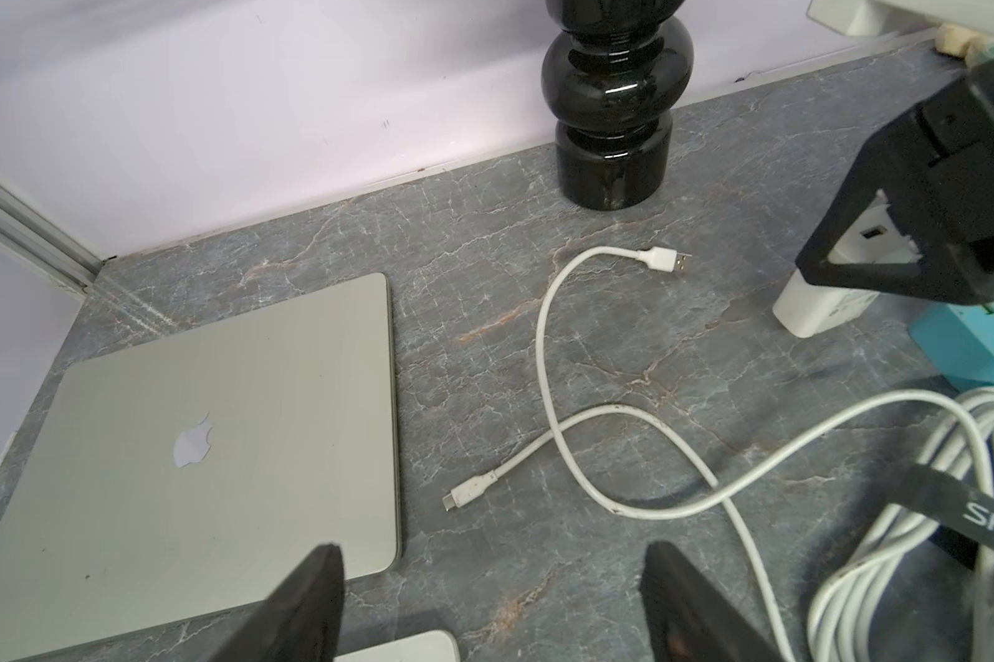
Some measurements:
How far is the silver laptop at x=214, y=458 laterally from where the fingertips are (inches)?
=> left: 7.4
Along the gripper's pointing direction, would the silver laptop at x=214, y=458 lie beyond a 8 in advance? (yes/no)
=> no
